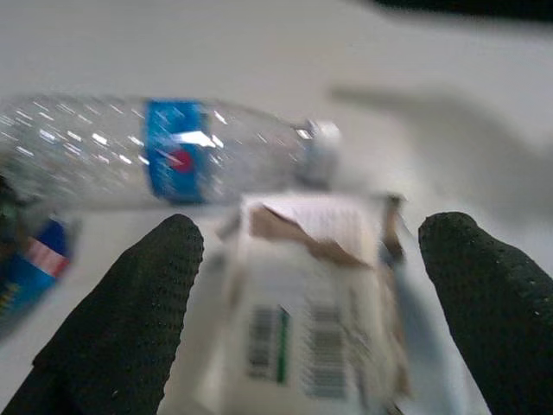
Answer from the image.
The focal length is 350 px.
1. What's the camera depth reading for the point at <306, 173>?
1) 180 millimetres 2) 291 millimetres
1
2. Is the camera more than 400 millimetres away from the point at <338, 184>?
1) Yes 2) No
2
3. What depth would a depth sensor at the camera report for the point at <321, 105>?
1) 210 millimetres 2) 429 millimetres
1
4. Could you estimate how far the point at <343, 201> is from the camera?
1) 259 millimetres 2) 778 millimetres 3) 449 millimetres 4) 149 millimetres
4
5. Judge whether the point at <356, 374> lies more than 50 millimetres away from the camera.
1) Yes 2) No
1
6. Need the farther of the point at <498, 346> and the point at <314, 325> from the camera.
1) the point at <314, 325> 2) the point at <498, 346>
1
